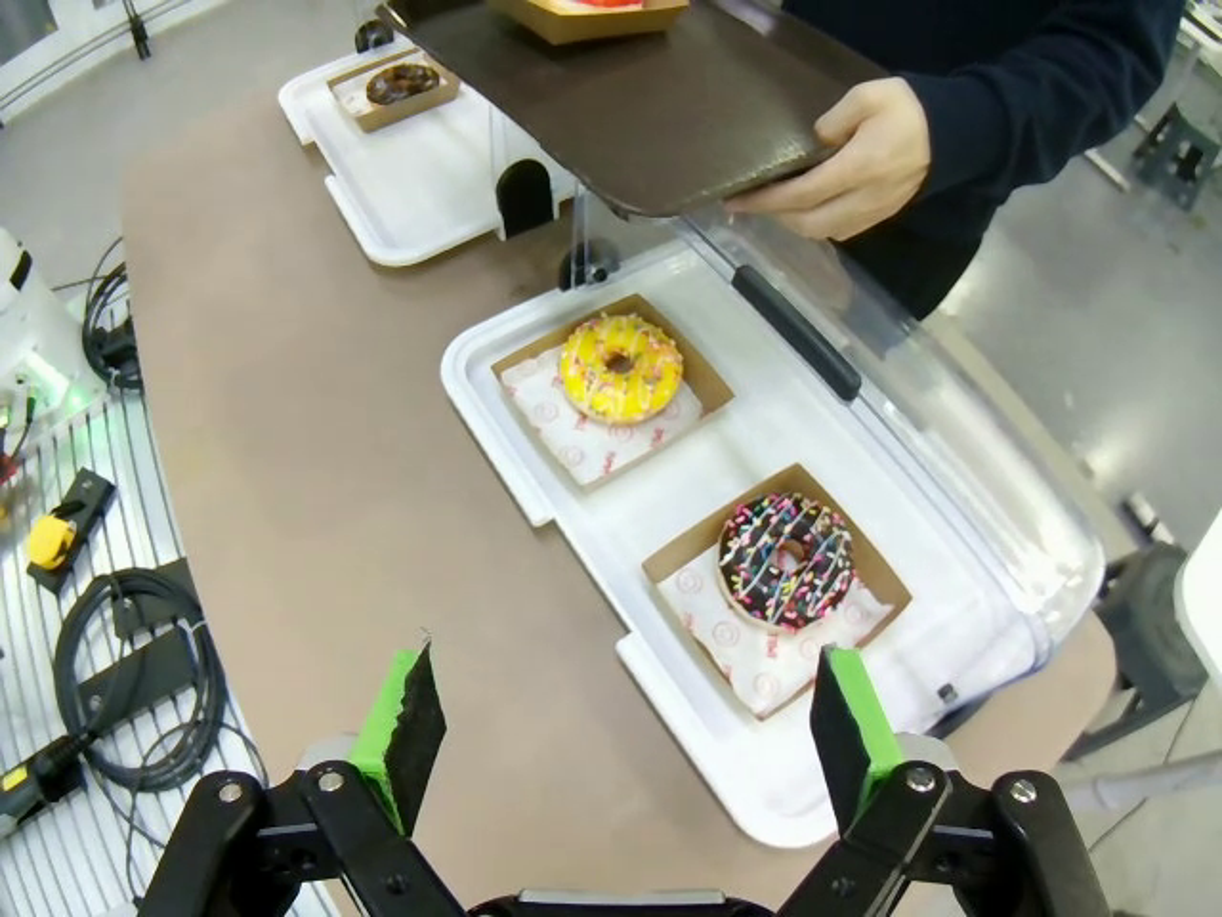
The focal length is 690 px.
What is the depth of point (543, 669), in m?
0.449
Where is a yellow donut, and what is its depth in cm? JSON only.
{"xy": [621, 367], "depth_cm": 52.5}
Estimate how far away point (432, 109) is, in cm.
73.6
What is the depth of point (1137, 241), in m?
2.102
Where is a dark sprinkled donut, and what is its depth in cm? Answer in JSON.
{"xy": [401, 81], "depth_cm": 73.2}
